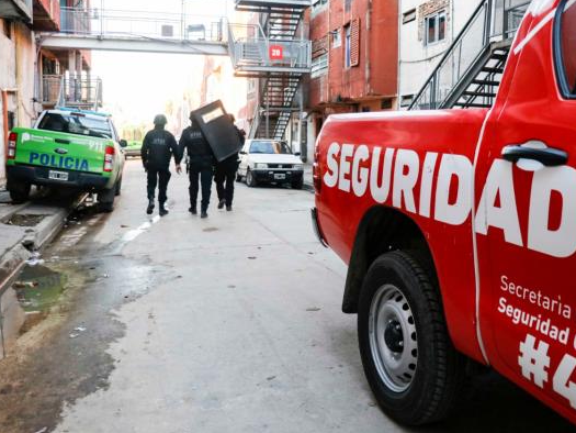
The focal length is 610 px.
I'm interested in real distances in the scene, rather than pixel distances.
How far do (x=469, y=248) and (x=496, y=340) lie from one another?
1.24 feet

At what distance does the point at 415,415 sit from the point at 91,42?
95.7 feet

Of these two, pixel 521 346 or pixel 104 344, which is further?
pixel 104 344

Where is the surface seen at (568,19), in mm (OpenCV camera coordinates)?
(1052, -738, 2265)

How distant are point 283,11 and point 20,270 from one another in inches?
1023

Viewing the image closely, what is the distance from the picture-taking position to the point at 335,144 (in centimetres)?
407

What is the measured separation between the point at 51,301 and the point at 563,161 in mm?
5016

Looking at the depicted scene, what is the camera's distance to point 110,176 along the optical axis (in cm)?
1122

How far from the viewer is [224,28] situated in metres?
30.7

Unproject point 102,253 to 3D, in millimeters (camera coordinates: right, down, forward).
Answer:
(-2432, 482, 8081)

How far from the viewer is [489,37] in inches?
392

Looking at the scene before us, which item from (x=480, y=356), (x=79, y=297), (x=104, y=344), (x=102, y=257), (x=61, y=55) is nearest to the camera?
(x=480, y=356)

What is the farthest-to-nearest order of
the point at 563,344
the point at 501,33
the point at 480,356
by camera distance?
the point at 501,33 > the point at 480,356 > the point at 563,344

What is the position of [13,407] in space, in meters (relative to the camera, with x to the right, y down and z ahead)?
(-1.55, 1.07, 3.49)

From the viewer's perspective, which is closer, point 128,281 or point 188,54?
point 128,281

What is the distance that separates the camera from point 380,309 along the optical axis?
3.40 meters

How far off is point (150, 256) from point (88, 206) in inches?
248

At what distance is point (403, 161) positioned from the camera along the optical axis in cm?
306

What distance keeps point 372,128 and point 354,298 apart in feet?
3.61

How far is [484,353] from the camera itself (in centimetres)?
251

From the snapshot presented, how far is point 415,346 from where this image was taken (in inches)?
121

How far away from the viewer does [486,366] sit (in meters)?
2.90
